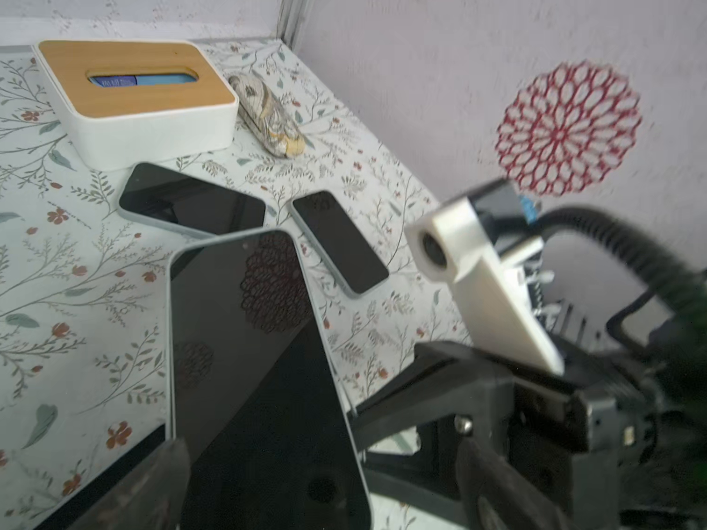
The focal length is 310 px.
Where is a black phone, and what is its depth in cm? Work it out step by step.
Position in the image: (276, 501)
Edges: (172, 402), (337, 392)
Size in pixels = √((337 - 172)² + (402 - 392)²) = 165 px
Physical size ≈ 7.1 cm
Depth = focal length × physical size / size in pixels = 310 × 7.1 / 165 = 13.3 cm
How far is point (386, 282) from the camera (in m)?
0.415
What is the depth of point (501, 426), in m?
0.140
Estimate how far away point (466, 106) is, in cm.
54.3
